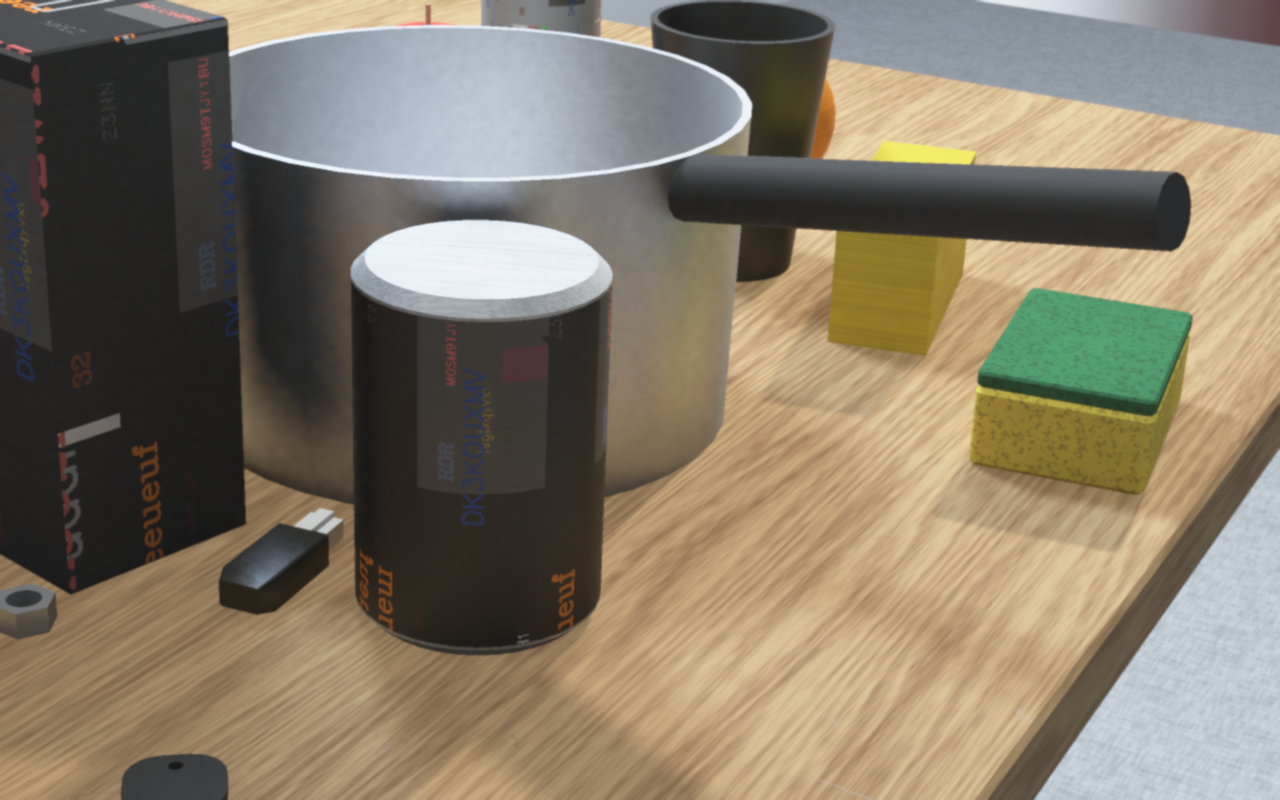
- From the plug @ <279, 564>, how far is the pot @ <622, 214>, in cm?
- about 15.3 centimetres
- How wide does the hand have to open to take the can @ <479, 434>, in cm?
- about 7.2 centimetres
- Okay, and how long is the can @ <479, 434>, in cm?
- about 12.6 centimetres
